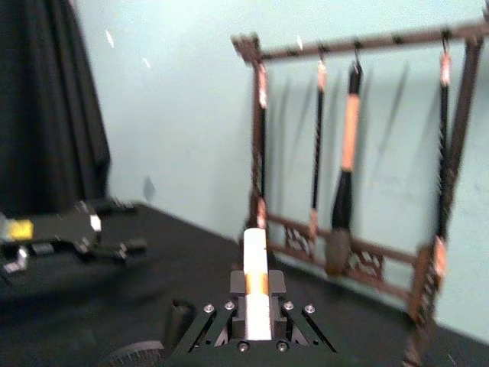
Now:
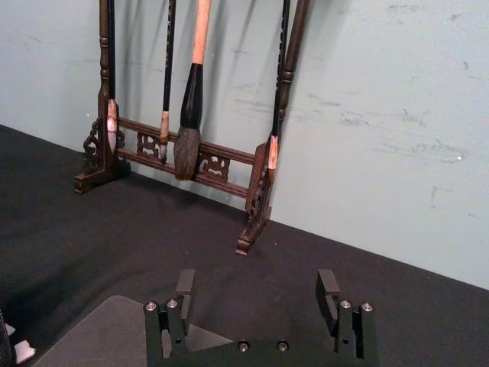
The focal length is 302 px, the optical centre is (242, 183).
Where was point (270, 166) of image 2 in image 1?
[438, 271]
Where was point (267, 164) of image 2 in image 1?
[434, 268]
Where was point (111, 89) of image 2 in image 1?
[262, 190]
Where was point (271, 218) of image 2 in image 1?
[438, 323]
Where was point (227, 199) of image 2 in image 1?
[378, 294]
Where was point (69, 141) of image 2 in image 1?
[219, 226]
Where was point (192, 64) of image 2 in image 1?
[342, 171]
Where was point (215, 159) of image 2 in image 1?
[367, 256]
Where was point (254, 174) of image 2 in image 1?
[417, 278]
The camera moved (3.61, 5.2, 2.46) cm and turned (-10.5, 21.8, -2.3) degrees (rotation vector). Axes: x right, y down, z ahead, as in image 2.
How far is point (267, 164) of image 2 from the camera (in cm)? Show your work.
Same point in image 1: (434, 268)
Lens distortion: small
With the camera's turn undone = (434, 268) rotated by (10.5, -21.8, 2.3) degrees = (293, 207)
Parallax in y = 207 − 164 = 43 px
Pixels from centre = 207 − 183 = 24 px
Depth = (focal length × move down − pixels from centre × move ahead) ÷ parallax = (302 × 5.2 − 24 × 2.46) ÷ 43 = (1570.4 − 59.04) ÷ 43 = 1511.36 ÷ 43 = 35.1 cm
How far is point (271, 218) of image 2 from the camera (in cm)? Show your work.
Same point in image 1: (438, 323)
Lens distortion: small
With the camera's turn undone = (438, 323) rotated by (10.5, -21.8, 2.3) degrees = (292, 250)
Parallax in y = 250 − 218 = 32 px
Pixels from centre = 250 − 183 = 67 px
Depth = (focal length × move down − pixels from centre × move ahead) ÷ parallax = (302 × 5.2 − 67 × 2.46) ÷ 32 = (1570.4 − 164.82) ÷ 32 = 1405.58 ÷ 32 = 43.9 cm
